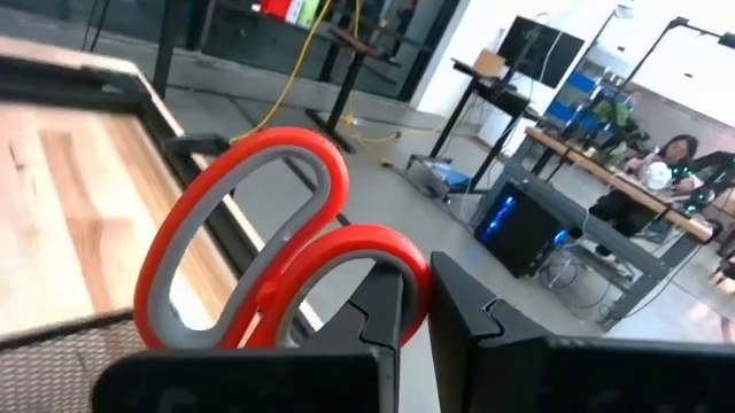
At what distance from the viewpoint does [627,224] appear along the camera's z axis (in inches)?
99.56

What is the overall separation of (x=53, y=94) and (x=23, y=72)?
4.0 centimetres

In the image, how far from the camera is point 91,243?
268mm

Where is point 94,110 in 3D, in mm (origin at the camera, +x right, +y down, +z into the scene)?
(-312, -108, 411)

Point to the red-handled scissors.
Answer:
(258, 258)

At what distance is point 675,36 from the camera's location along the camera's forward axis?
3.29 m

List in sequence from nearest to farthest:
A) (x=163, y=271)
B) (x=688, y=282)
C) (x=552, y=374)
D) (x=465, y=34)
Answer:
(x=552, y=374) → (x=163, y=271) → (x=688, y=282) → (x=465, y=34)

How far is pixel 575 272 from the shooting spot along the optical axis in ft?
9.36

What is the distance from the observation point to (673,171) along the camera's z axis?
2648 millimetres

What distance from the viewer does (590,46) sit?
12.631 feet

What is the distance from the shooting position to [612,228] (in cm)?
250.4

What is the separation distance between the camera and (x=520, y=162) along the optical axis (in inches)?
111.87

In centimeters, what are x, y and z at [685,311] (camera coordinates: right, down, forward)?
(260.3, 87.1, 310.2)

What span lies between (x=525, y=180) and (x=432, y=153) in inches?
41.85

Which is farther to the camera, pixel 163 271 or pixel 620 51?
pixel 620 51

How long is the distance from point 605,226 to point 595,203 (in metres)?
0.26

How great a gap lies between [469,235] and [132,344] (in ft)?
8.70
